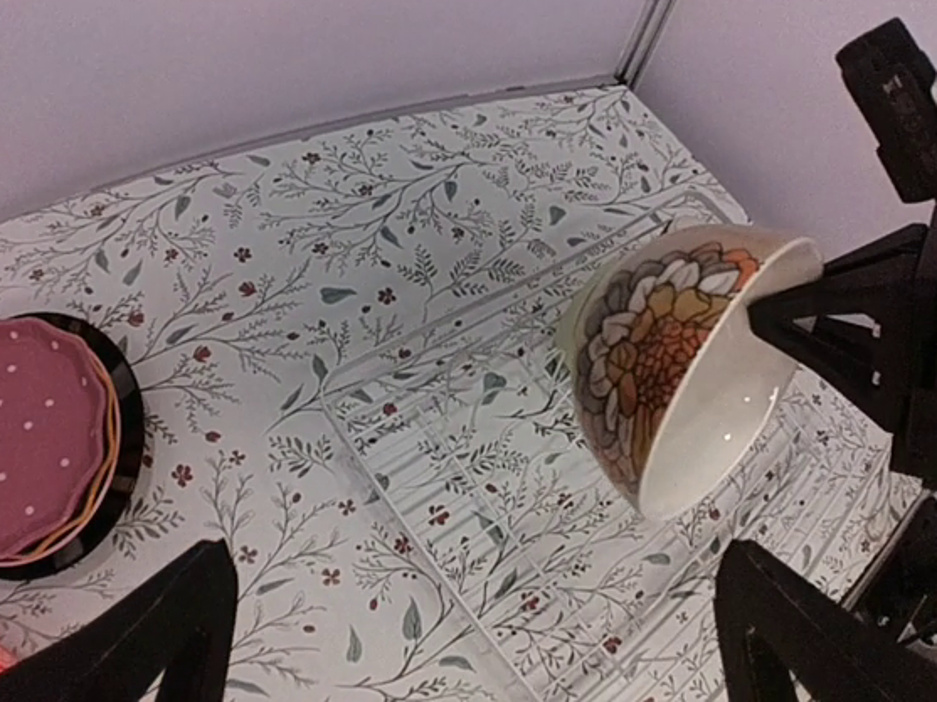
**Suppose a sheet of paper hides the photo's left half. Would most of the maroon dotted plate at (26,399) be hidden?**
Yes

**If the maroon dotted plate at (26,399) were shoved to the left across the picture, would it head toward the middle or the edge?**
The edge

